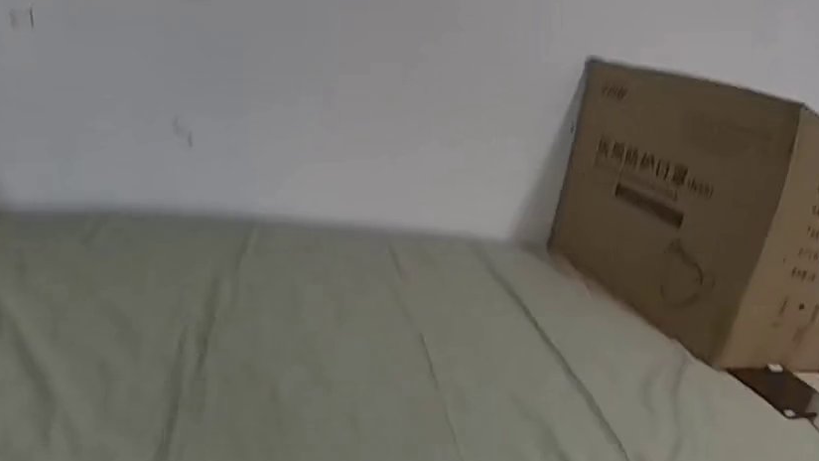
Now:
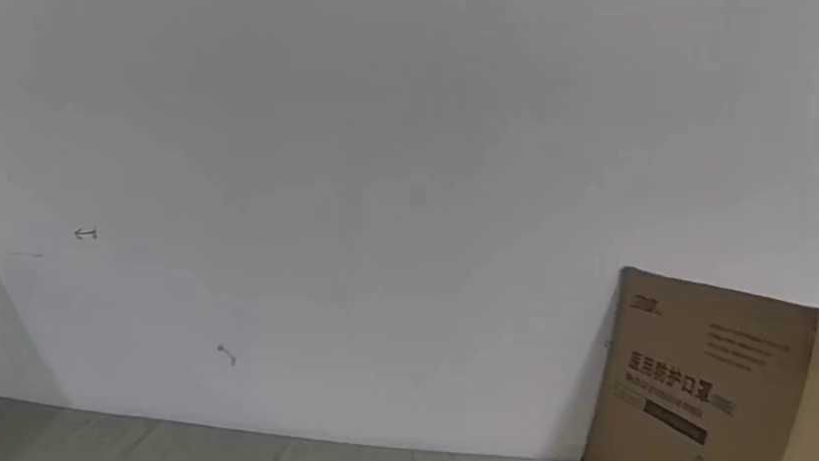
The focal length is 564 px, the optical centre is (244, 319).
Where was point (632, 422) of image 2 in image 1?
[602, 207]
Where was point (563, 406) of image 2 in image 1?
[534, 183]
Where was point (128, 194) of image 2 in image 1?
out of view
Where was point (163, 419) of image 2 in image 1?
[119, 203]
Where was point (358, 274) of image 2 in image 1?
[325, 35]
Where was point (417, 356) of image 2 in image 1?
[388, 122]
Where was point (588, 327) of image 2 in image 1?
[559, 104]
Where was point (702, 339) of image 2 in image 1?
[676, 123]
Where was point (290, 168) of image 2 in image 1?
out of view
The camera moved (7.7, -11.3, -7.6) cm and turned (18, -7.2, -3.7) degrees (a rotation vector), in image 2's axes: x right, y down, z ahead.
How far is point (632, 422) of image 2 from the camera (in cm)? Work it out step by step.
Match in image 1: (602, 207)
Lens distortion: too large to triangulate
Estimated depth: about 122.8 cm
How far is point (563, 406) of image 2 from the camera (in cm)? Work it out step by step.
Match in image 1: (534, 183)
Lens distortion: too large to triangulate
Estimated depth: about 125.7 cm
